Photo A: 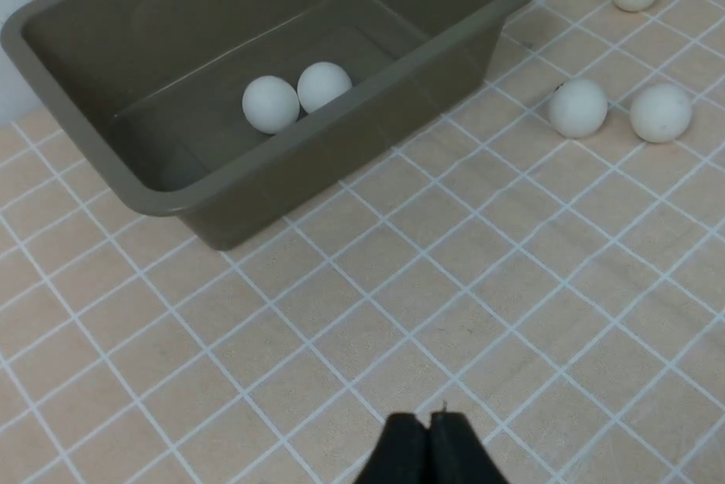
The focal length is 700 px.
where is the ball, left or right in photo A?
right
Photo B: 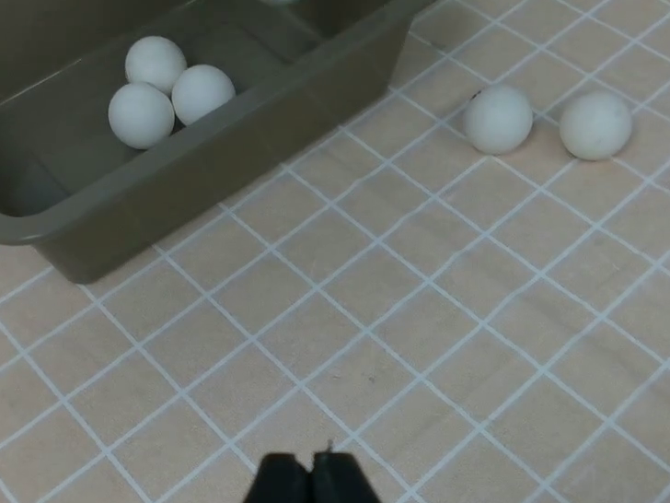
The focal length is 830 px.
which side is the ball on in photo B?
right
